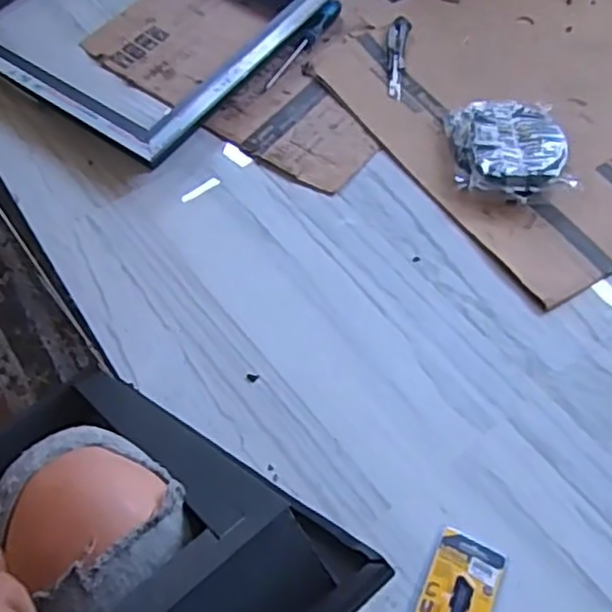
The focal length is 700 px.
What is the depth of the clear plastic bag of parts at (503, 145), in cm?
108.2
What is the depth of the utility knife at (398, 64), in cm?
122.4
